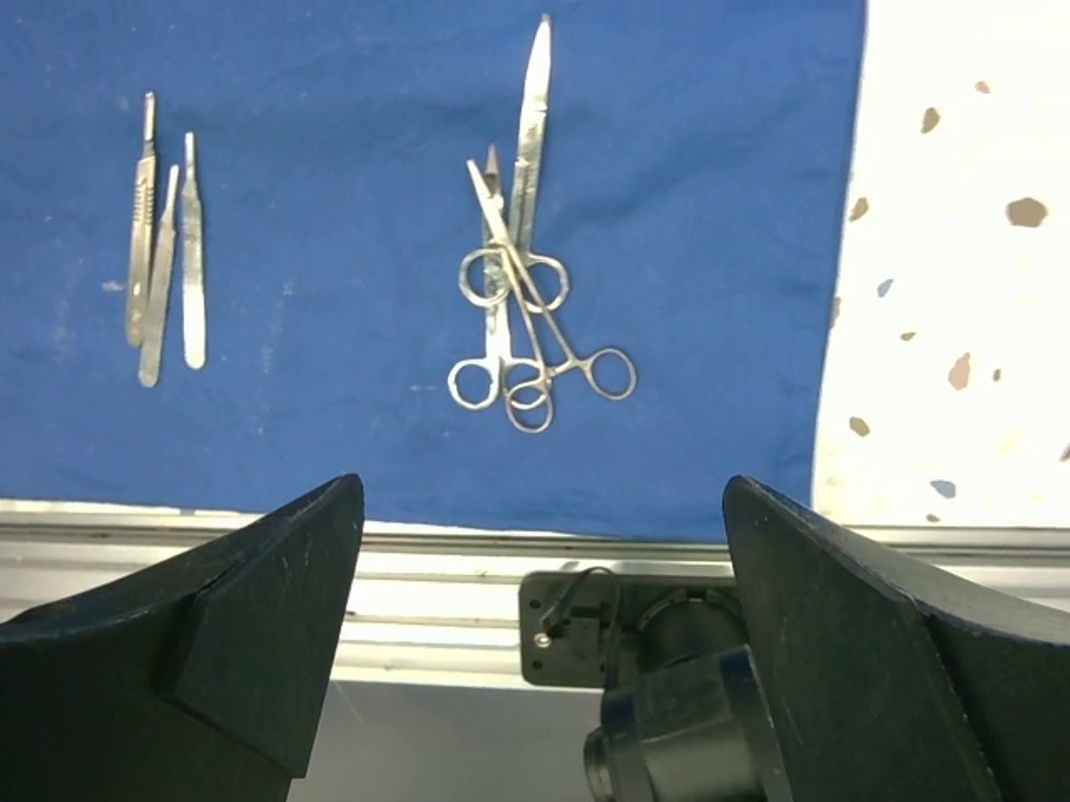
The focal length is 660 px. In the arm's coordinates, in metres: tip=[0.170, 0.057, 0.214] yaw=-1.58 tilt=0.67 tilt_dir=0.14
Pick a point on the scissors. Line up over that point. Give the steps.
Scissors: at (519, 276)
Spot straight below the gripper: (591, 364)
Offset right in the picture ≈ -0.037 m
Offset up in the picture ≈ 0.045 m
Picture right, in the arm's axes = (cos(yaw), sin(yaw)) = (cos(-1.58), sin(-1.58)) = (-0.009, -1.000)
Picture up, in the arm's axes = (-sin(yaw), cos(yaw)) = (1.000, -0.009)
Move = offset right × picture right + offset up × picture up = -0.037 × (-0.009, -1.000) + 0.045 × (1.000, -0.009) = (0.045, 0.037) m
Goal = tip + move = (0.170, 0.057) + (0.045, 0.037) = (0.215, 0.094) m
Distance to move = √(0.045² + 0.037²) = 0.058 m
Lined up before the move (within 0.02 m)? 0.058 ≥ 0.02, so no
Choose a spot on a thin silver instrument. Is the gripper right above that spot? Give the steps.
Thin silver instrument: at (164, 241)
Spot straight below the gripper: (591, 364)
Offset right in the picture ≈ -0.231 m
Offset up in the picture ≈ 0.064 m
Picture right, in the arm's axes = (cos(yaw), sin(yaw)) = (cos(-1.58), sin(-1.58)) = (-0.009, -1.000)
Picture up, in the arm's axes = (-sin(yaw), cos(yaw)) = (1.000, -0.009)
Move = offset right × picture right + offset up × picture up = -0.231 × (-0.009, -1.000) + 0.064 × (1.000, -0.009) = (0.066, 0.230) m
Goal = tip + move = (0.170, 0.057) + (0.066, 0.230) = (0.236, 0.287) m
Distance to move = √(0.066² + 0.230²) = 0.239 m
Lined up (within 0.02 m)? 0.239 ≥ 0.02, so no
